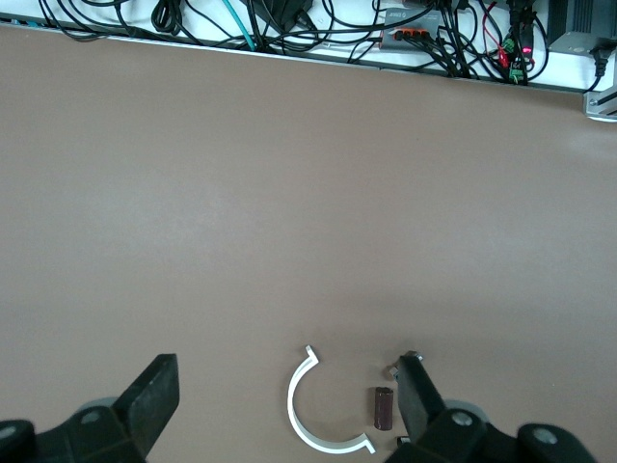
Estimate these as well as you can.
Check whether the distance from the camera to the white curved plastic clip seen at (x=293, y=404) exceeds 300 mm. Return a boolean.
true
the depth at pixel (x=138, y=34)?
638 mm
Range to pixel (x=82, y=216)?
619 mm
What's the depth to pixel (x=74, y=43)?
630 mm
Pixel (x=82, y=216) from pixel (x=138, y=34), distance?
327 mm
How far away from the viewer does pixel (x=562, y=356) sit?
648 mm
